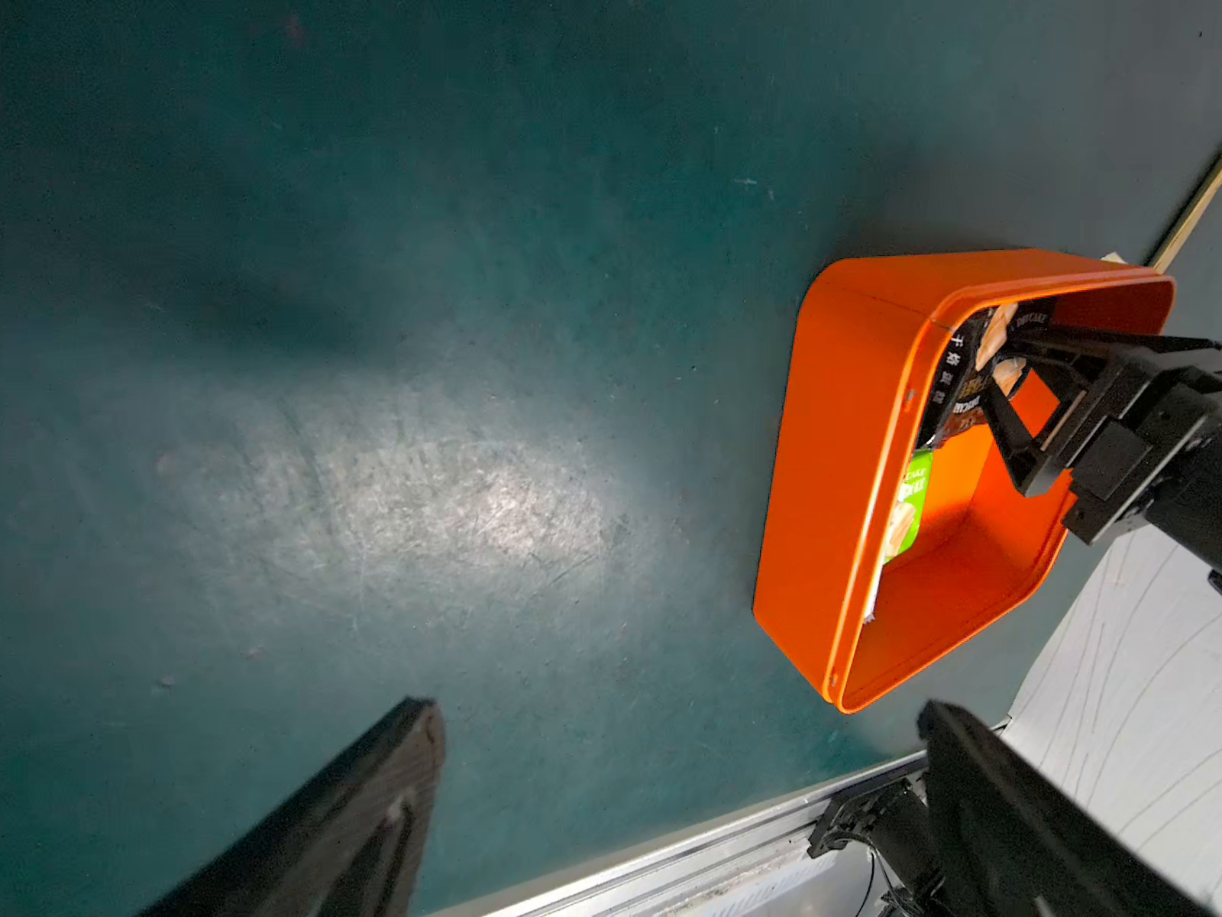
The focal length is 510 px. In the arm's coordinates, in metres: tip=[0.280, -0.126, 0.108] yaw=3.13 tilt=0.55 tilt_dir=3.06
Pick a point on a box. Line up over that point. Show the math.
Box: pixel (838, 476)
Going straight down, the gripper lands at: (528, 482)
Error right in the picture ≈ 0.102 m
Error up in the picture ≈ -0.010 m
Picture right, in the arm's axes = (cos(yaw), sin(yaw)) = (cos(3.13), sin(3.13)) = (-1.000, 0.012)
Picture up, in the arm's axes = (-sin(yaw), cos(yaw)) = (-0.012, -1.000)
Move = error right × picture right + error up × picture up = 0.102 × (-1.000, 0.012) + (-0.010) × (-0.012, -1.000) = (-0.102, 0.011) m
Target = tip + move = (0.280, -0.126) + (-0.102, 0.011) = (0.178, -0.115) m
Distance to move = √((-0.102)² + 0.011²) = 0.103 m
Already lined up (within 0.02 m)? 0.103 ≥ 0.02, so no
